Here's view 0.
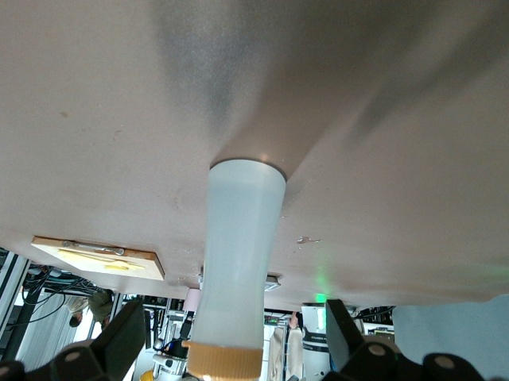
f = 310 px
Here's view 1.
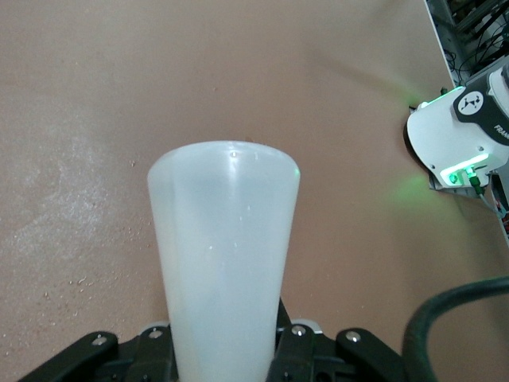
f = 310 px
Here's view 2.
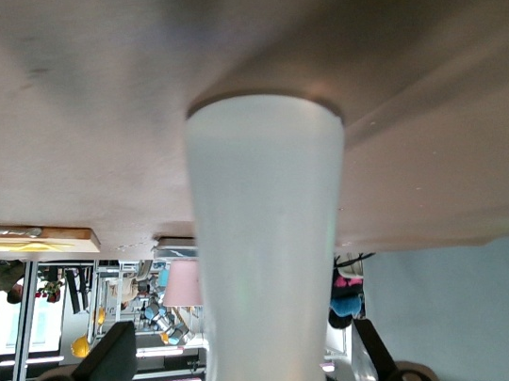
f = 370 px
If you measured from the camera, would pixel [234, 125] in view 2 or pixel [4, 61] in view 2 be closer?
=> pixel [4, 61] in view 2
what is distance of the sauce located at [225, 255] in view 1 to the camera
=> 117 mm
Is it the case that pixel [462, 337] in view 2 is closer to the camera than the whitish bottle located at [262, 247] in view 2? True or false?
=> false
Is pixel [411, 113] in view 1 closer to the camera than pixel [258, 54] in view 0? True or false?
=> false
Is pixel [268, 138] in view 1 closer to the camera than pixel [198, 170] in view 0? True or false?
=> false
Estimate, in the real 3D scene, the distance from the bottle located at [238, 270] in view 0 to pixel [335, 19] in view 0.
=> 167 mm
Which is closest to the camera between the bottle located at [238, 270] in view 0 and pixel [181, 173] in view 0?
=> the bottle located at [238, 270] in view 0
